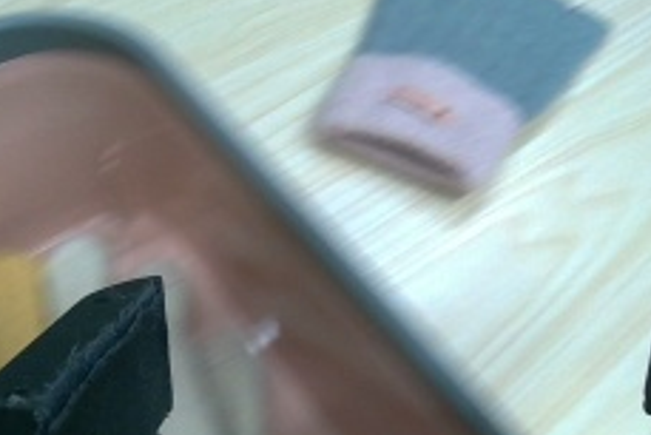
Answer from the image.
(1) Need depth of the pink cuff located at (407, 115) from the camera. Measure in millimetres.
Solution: Approximately 259 millimetres.
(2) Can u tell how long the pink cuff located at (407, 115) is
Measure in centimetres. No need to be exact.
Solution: Approximately 8 centimetres.
